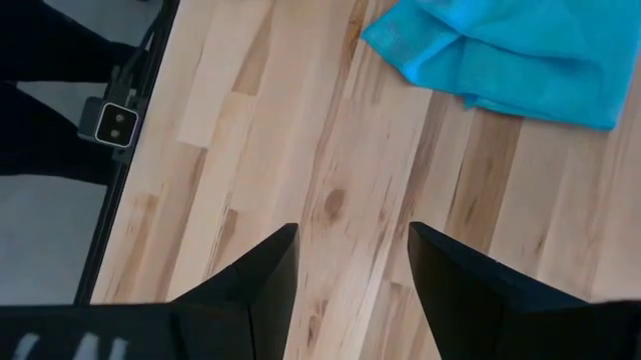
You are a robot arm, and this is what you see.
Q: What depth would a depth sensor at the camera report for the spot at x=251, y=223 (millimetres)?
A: ~350 millimeters
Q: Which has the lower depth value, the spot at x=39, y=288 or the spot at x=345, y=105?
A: the spot at x=345, y=105
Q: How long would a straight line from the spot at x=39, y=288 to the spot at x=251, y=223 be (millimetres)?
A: ~1489 millimeters
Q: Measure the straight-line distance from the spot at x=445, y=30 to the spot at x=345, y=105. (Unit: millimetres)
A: ~119 millimeters
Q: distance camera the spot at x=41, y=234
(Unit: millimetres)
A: ~1309 millimeters
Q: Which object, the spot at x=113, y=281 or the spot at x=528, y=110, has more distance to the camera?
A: the spot at x=113, y=281
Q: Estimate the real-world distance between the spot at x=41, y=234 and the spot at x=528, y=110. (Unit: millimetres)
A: ~1711 millimeters
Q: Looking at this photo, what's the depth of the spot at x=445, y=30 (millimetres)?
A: ~309 millimeters
